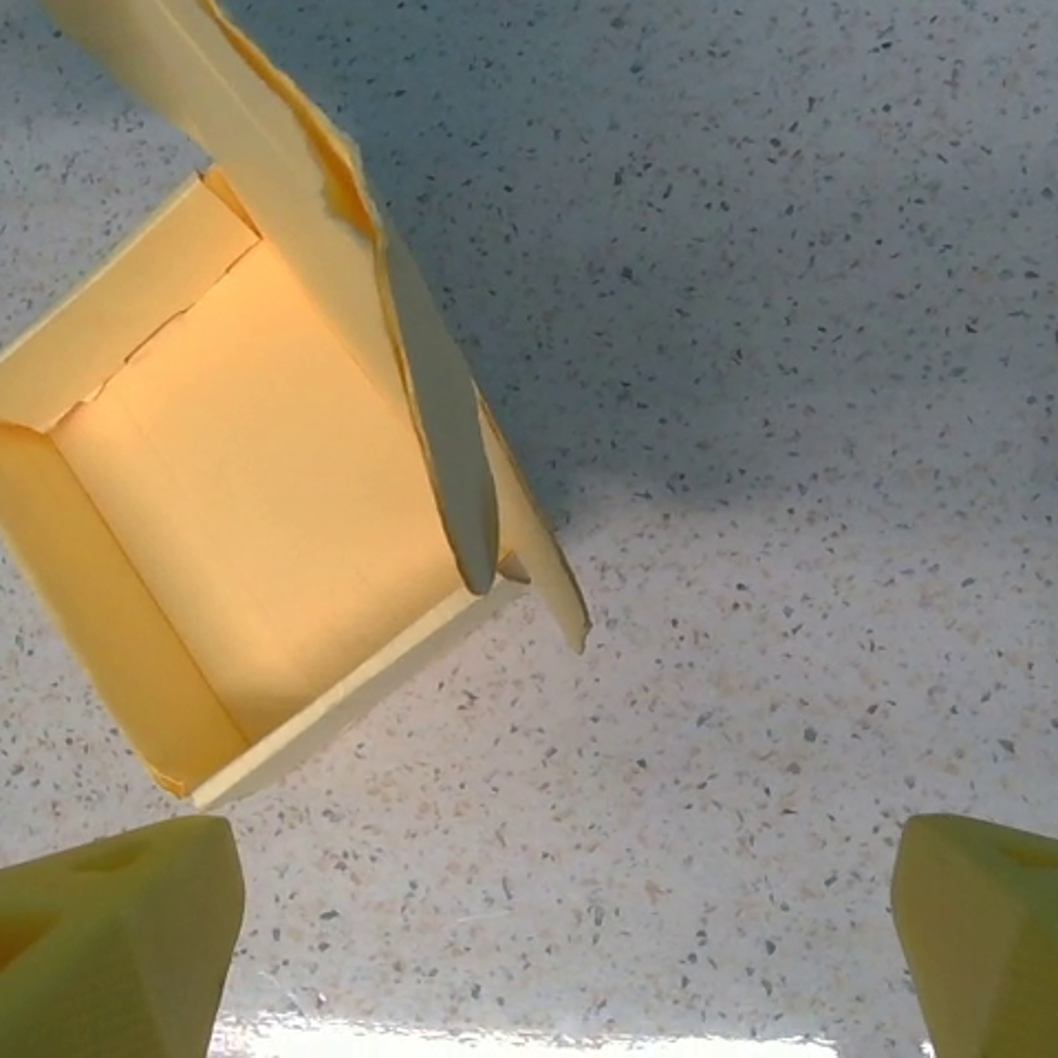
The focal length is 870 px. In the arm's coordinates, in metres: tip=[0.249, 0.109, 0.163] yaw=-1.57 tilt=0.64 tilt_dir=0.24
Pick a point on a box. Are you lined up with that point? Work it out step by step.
Box: at (243, 477)
Spot straight below the gripper: (658, 748)
Offset right in the image ≈ -0.129 m
Offset up in the image ≈ 0.084 m
Image right, in the arm's axes = (cos(yaw), sin(yaw)) = (cos(-1.57), sin(-1.57)) = (0.001, -1.000)
Image up, in the arm's axes = (-sin(yaw), cos(yaw)) = (1.000, 0.001)
Move = offset right * image right + offset up * image up = -0.129 * (0.001, -1.000) + 0.084 * (1.000, 0.001) = (0.084, 0.129) m
Goal = tip + move = (0.249, 0.109) + (0.084, 0.129) = (0.333, 0.238) m
Length of the move = sqrt(0.084^2 + 0.129^2) = 0.154 m
Lined up (within 0.02 m)? 0.154 >= 0.02, so no
